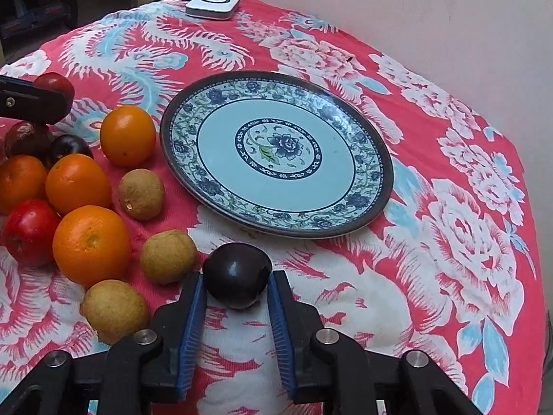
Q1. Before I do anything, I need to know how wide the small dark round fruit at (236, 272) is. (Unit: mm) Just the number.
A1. 25

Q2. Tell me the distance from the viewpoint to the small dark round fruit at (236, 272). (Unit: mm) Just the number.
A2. 111

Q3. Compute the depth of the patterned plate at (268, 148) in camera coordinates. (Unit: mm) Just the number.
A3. 184

